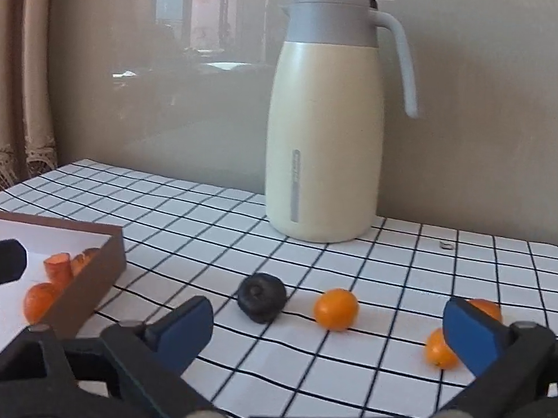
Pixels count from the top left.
- gripper opening for the dark fruit: 1.7 in
- far object the dark fruit vs the cream thermos jug: The cream thermos jug
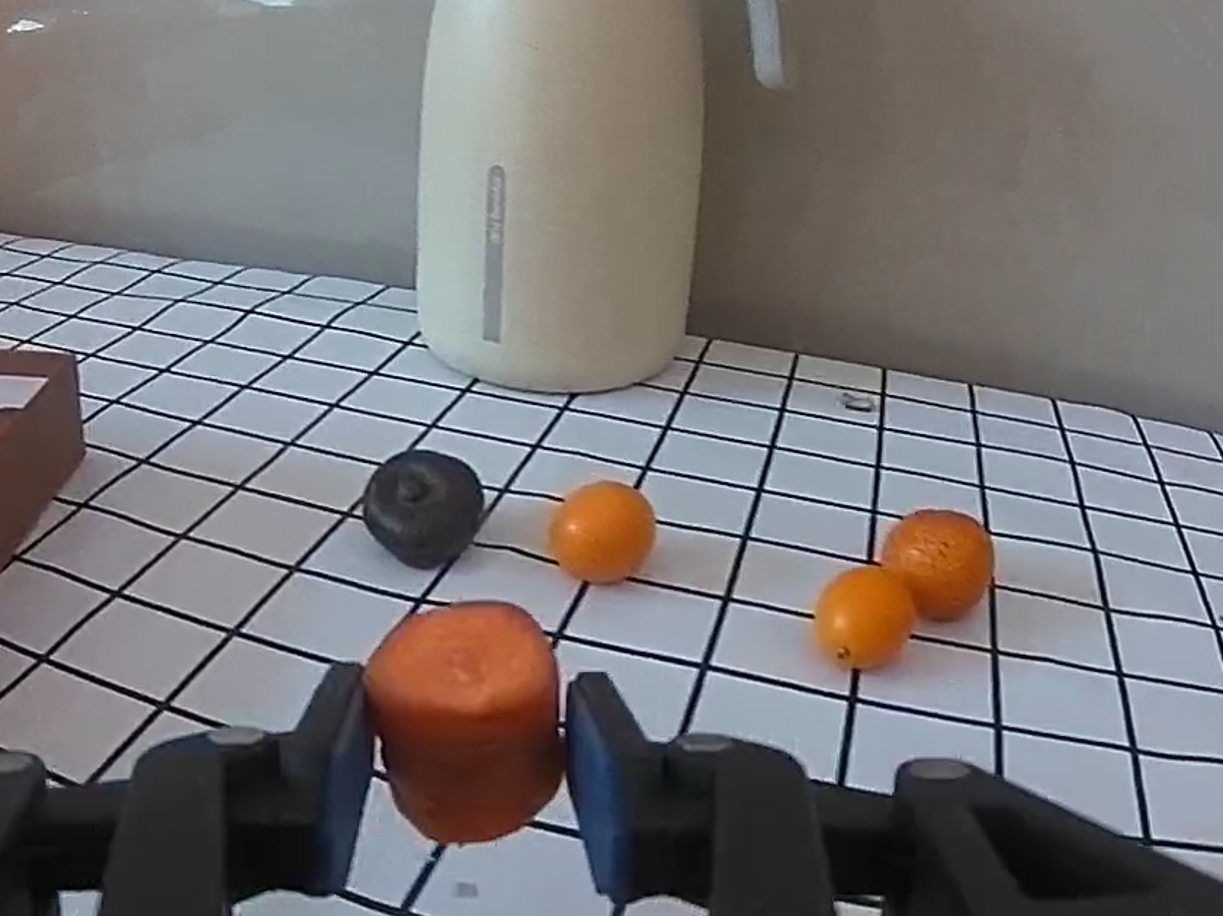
- far object the carrot chunk vs the dark fruit: The dark fruit
